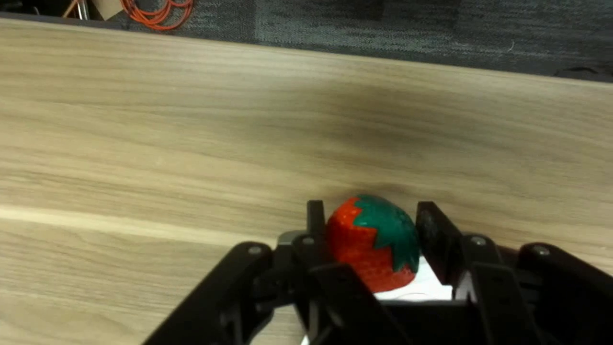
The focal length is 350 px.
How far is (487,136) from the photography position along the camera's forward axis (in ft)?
0.652

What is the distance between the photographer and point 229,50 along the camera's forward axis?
0.193 metres

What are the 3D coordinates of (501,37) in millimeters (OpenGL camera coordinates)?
(643, 457, -1168)

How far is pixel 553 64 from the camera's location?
3.901ft

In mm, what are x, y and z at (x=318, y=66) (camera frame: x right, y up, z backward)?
(6, 59, -193)

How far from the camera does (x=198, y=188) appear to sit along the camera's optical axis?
22.4 cm

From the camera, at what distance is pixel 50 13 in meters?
1.155

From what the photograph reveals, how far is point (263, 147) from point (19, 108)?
5.95 inches

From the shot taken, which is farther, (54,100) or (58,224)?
(58,224)

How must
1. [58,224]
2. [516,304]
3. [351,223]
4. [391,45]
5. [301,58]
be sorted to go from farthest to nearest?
1. [391,45]
2. [58,224]
3. [301,58]
4. [351,223]
5. [516,304]

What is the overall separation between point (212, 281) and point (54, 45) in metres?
0.185

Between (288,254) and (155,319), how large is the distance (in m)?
0.196

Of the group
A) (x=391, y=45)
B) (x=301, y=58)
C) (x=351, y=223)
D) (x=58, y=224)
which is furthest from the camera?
(x=391, y=45)

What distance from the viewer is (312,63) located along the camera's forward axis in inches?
7.58

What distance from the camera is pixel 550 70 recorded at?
1196 mm

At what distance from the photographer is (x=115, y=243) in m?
0.244

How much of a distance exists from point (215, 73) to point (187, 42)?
0.022 meters

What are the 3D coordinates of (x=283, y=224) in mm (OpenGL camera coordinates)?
(-16, -32, -229)

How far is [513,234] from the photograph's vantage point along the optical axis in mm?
219

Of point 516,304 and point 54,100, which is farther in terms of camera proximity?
point 54,100

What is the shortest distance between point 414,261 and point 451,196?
0.265ft

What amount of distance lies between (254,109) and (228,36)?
3.821 ft

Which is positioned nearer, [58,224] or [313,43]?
[58,224]
